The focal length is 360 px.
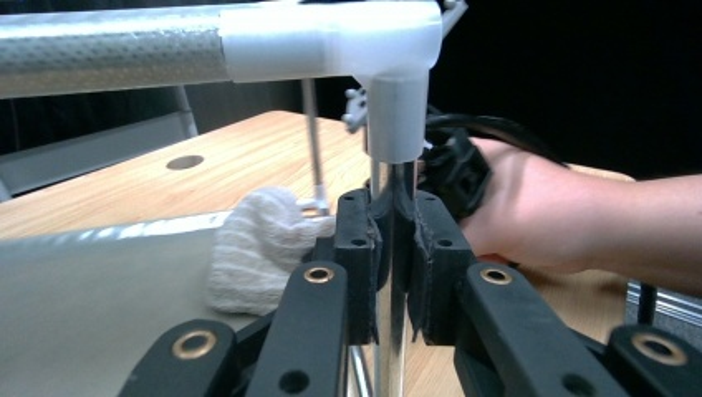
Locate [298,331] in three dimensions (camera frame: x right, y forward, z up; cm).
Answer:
(-0.8, 5.6, -2.1)

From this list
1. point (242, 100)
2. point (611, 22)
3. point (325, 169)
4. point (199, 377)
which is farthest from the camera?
point (242, 100)

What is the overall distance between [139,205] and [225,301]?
0.220 metres

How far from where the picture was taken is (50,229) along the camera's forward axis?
37.1 cm

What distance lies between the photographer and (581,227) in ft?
0.669

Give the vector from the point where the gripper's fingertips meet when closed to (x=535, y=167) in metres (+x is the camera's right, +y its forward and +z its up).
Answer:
(0.100, 0.100, 0.026)

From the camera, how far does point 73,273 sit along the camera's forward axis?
0.304 metres

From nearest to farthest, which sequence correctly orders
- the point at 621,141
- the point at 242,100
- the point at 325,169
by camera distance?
the point at 325,169, the point at 621,141, the point at 242,100

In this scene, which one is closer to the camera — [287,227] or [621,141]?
[287,227]

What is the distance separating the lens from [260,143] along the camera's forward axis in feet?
1.842

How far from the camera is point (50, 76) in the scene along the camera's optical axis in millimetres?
69

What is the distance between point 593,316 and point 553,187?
105 millimetres

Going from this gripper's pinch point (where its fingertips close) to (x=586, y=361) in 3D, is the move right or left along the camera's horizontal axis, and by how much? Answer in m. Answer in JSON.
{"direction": "right", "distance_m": 0.023}

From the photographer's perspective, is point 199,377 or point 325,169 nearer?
point 199,377

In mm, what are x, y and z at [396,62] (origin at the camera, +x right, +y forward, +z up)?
(9, 69, 27)

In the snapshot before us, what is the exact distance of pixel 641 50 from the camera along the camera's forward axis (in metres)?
0.632

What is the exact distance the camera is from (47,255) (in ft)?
1.077

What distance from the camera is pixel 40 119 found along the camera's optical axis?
1.448 metres

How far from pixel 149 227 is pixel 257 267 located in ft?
0.558

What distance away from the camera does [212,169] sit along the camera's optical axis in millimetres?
481

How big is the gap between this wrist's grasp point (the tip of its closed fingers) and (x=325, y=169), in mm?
355

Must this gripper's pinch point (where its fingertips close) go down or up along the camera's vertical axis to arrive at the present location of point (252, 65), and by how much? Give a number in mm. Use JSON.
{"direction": "up", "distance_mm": 33}

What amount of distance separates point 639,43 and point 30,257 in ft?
3.017

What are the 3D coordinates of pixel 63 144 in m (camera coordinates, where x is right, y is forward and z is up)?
(-1.153, 1.427, 0.219)

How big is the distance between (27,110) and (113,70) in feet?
6.065

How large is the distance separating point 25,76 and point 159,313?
23.3 centimetres

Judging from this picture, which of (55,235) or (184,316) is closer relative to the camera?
(184,316)
